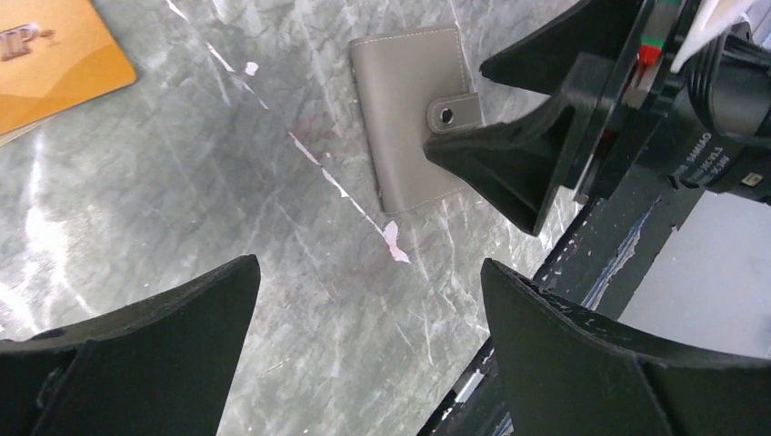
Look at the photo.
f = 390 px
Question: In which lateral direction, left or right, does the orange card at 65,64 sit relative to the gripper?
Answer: Relative to the end effector, the orange card at 65,64 falls on the left.

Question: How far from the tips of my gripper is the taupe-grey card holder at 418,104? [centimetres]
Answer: Distance from the claw tips to the taupe-grey card holder at 418,104 is estimated at 13.3 centimetres.

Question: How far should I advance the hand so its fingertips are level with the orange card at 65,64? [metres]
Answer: To be level with the orange card at 65,64, the gripper must still advance 0.072 metres.

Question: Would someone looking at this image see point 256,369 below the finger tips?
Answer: Yes.

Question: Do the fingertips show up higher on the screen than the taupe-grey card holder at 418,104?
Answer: No.

